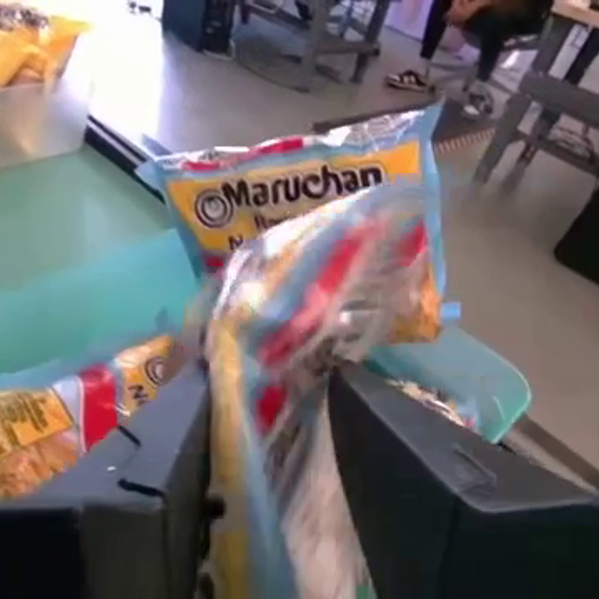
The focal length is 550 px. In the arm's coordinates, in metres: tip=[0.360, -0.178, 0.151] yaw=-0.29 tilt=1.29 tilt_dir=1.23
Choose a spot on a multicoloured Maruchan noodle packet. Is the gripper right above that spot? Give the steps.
Multicoloured Maruchan noodle packet: pixel (277, 333)
Spot straight below the gripper: (287, 393)
Error right in the image: about -0.004 m
Error up in the image: about 0.003 m
Image right, in the arm's axes = (cos(yaw), sin(yaw)) = (cos(-0.29), sin(-0.29)) = (0.958, -0.286)
Image up, in the arm's axes = (-sin(yaw), cos(yaw)) = (0.286, 0.958)
Move = error right * image right + error up * image up = -0.004 * (0.958, -0.286) + 0.003 * (0.286, 0.958) = (-0.003, 0.004) m
Target = tip + move = (0.360, -0.178) + (-0.003, 0.004) = (0.357, -0.174) m
Length of the move = sqrt((-0.003)^2 + 0.004^2) = 0.005 m
Lined up (within 0.02 m)? 0.005 < 0.02, so yes
